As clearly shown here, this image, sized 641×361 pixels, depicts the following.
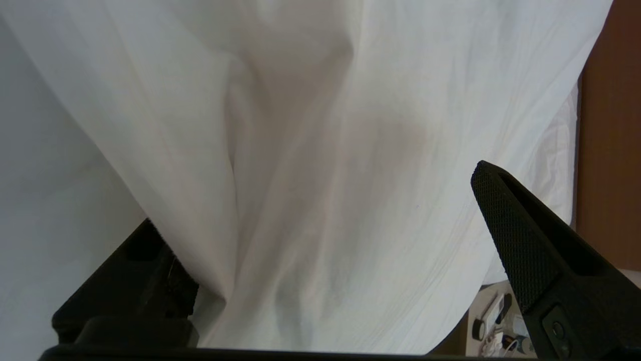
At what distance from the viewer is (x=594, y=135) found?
988 mm

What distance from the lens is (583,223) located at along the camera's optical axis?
1.00 metres

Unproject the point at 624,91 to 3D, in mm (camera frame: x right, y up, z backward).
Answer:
(904, 280, -972)

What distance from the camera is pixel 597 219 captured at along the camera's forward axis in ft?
3.21

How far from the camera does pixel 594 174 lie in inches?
38.20

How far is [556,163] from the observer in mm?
834

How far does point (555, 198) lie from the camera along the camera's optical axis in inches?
32.16

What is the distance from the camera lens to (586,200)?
3.242ft

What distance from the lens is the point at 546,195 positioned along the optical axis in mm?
772

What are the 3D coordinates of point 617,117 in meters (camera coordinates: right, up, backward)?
(0.881, 0.200, -0.970)

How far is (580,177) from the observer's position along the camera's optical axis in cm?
99.1
